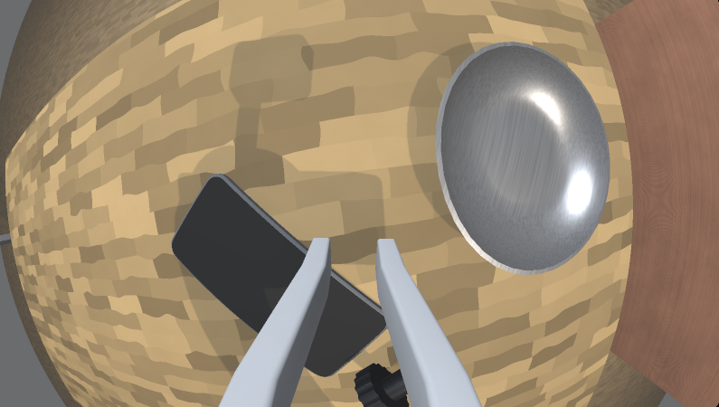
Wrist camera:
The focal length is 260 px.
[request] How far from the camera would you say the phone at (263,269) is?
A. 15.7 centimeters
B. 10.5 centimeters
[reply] A.
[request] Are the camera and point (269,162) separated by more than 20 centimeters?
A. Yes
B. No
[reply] B.
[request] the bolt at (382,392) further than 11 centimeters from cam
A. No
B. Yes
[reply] B.
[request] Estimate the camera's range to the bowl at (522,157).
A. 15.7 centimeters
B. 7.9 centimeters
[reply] A.
